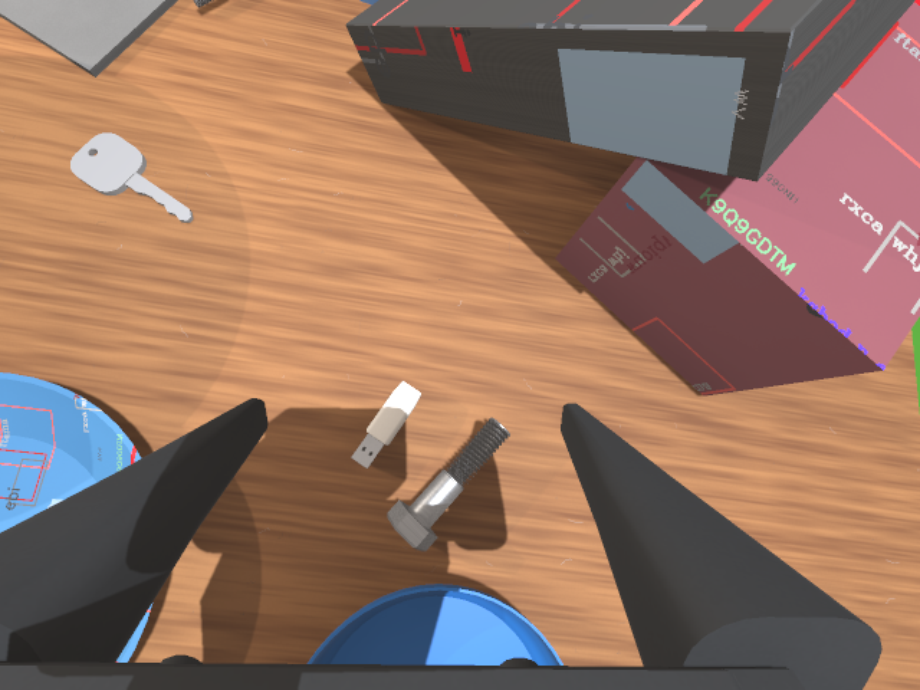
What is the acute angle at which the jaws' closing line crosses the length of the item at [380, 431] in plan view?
57 degrees
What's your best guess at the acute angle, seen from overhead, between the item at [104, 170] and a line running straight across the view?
34 degrees
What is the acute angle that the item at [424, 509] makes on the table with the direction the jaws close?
48 degrees
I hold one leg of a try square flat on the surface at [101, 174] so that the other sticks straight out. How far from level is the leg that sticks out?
90 degrees
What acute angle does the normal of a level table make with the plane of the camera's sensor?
76 degrees
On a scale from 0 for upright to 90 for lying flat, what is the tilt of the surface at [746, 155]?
0 degrees
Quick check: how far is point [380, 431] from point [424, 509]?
36 mm
